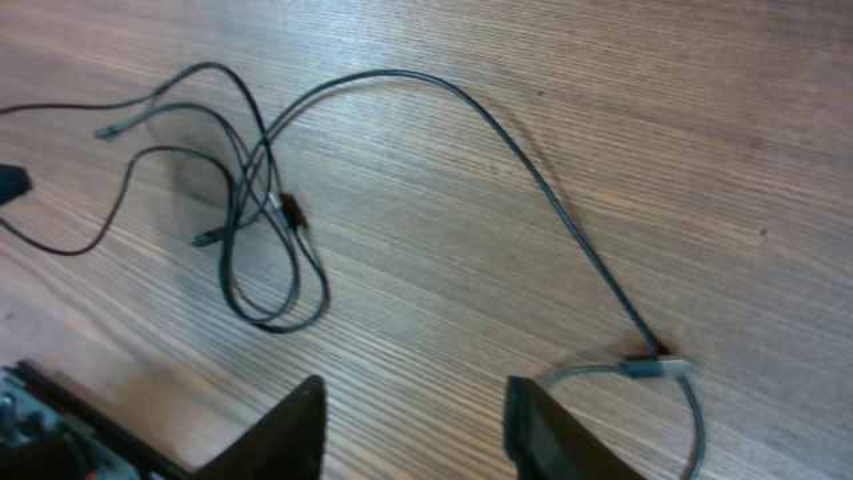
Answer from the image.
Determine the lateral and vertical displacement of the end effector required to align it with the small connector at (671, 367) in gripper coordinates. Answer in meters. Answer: Right by 0.136 m; down by 0.091 m.
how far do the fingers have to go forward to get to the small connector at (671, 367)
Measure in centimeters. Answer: 11.4 cm.
